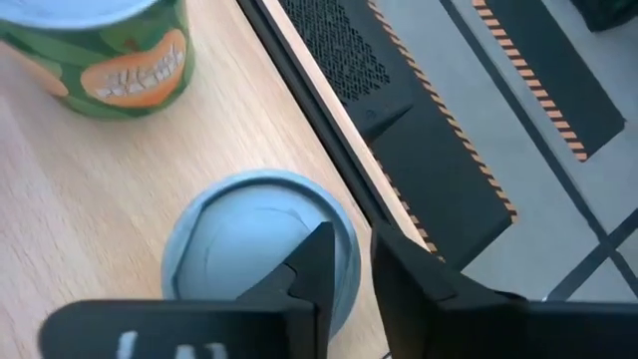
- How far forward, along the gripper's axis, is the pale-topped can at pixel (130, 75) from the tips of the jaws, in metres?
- 0.023 metres
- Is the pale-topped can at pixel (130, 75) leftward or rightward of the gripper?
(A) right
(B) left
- (B)
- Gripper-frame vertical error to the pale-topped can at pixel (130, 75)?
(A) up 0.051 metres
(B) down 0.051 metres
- (A)
